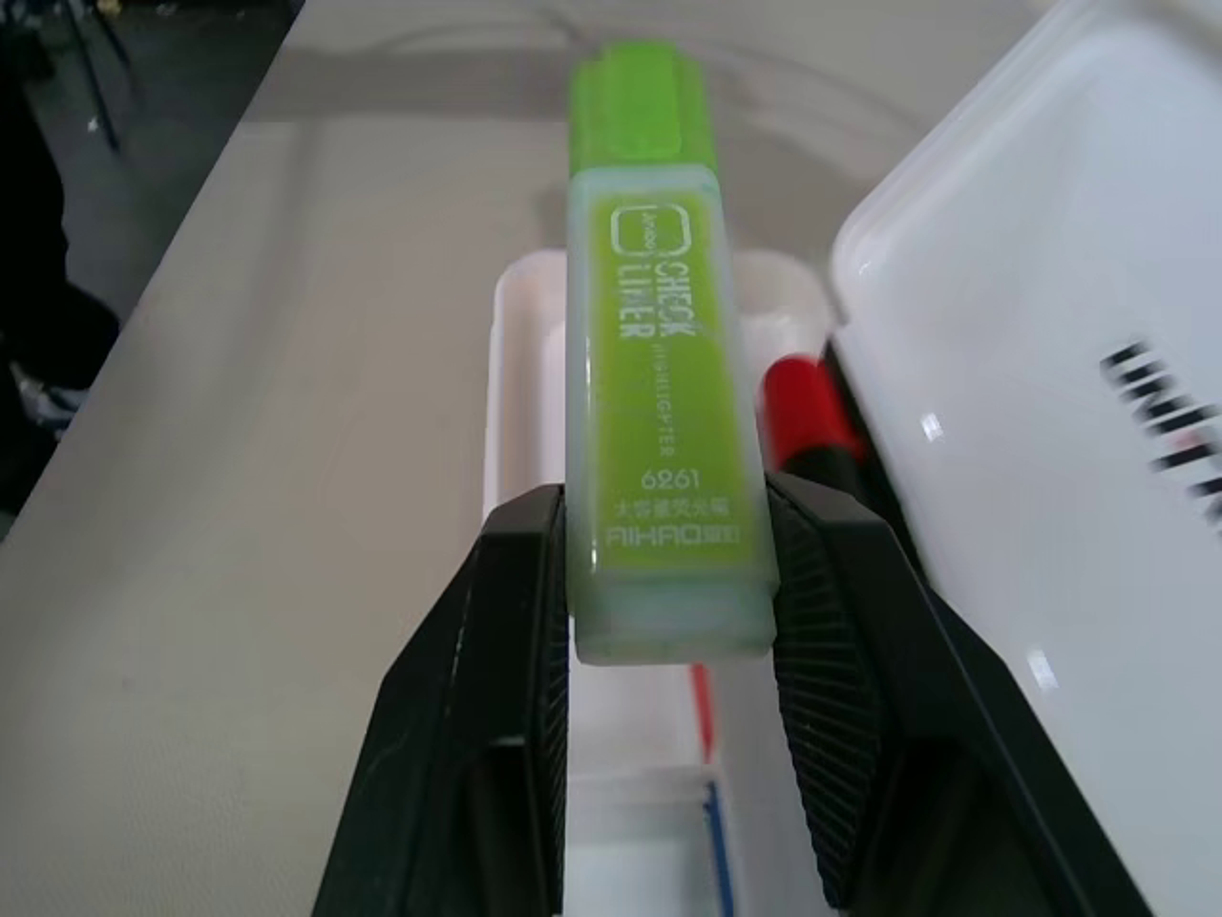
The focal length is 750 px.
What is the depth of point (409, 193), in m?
0.26
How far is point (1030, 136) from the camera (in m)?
0.18
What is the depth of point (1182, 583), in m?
0.13
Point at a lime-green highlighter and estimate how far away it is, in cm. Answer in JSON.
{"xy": [673, 558], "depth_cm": 8.7}
